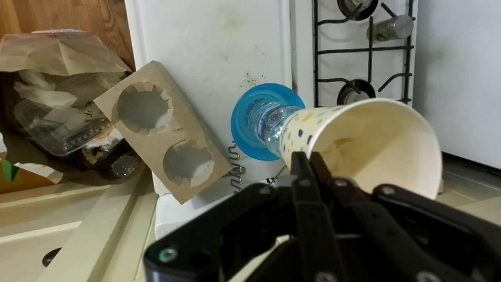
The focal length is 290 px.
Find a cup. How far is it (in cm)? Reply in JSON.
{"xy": [371, 136], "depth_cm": 21.8}
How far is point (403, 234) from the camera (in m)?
0.088
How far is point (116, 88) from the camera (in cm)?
43.1
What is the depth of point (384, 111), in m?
0.193
